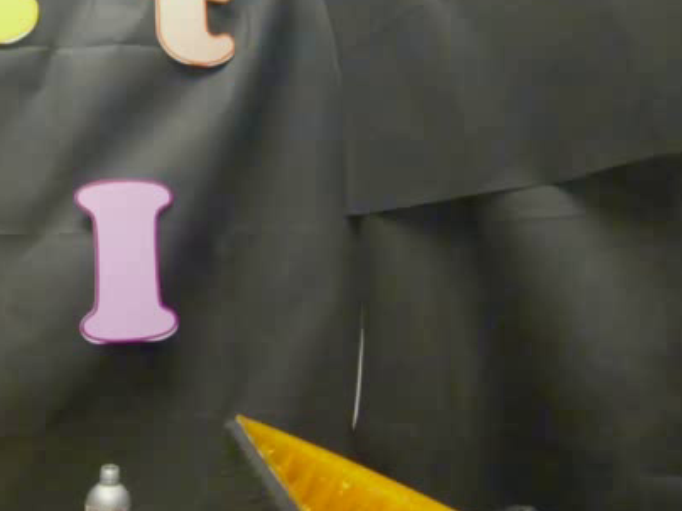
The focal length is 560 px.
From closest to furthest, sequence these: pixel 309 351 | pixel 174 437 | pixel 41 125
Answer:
pixel 41 125, pixel 174 437, pixel 309 351

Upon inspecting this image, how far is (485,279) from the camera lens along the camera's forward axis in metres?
0.82

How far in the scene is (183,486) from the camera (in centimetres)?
90.5

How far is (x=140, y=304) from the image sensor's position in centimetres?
85.6

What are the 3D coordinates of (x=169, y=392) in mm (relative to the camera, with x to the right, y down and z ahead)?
(-283, 275, 897)

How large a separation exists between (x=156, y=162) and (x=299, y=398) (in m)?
0.56

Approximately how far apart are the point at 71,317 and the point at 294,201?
46.8cm

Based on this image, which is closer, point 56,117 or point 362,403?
point 56,117

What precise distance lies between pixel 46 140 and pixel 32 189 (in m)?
0.10

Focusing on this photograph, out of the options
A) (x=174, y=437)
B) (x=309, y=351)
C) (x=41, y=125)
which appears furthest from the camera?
(x=309, y=351)

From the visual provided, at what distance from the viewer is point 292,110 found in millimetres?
1025

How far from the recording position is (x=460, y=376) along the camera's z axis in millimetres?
852

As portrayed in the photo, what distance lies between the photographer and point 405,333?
3.128 ft

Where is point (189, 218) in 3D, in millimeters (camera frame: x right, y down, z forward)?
(-259, -72, 909)

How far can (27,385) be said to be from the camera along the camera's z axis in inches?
29.31

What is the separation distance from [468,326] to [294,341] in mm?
336

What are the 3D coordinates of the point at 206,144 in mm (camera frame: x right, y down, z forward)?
(-231, -223, 925)

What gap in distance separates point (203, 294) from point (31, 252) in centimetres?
31.4

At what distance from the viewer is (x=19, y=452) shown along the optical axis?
2.414 ft

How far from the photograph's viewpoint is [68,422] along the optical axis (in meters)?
0.79

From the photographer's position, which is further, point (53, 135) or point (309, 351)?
point (309, 351)

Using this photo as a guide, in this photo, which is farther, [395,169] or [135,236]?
[395,169]

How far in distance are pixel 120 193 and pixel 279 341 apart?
16.51 inches
